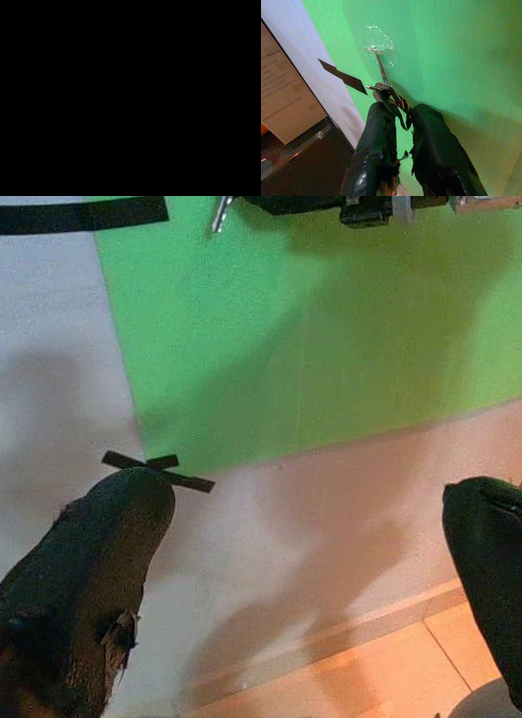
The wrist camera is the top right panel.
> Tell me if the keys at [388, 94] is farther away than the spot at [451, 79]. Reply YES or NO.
YES
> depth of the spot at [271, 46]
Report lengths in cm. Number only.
44.7
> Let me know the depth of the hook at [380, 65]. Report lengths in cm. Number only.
10.4
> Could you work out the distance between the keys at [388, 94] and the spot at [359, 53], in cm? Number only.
4.0
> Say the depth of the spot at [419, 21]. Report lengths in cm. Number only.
6.8
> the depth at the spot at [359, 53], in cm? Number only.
11.9
